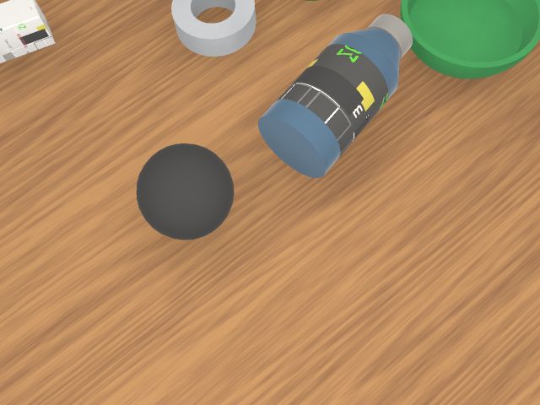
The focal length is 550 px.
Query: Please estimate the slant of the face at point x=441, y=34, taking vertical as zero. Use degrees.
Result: 90 degrees
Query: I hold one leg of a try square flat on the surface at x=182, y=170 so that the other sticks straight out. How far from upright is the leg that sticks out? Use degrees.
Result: 8 degrees
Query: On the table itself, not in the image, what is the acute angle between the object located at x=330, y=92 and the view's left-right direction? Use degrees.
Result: 51 degrees
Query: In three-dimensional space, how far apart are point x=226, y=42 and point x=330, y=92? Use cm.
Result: 10 centimeters
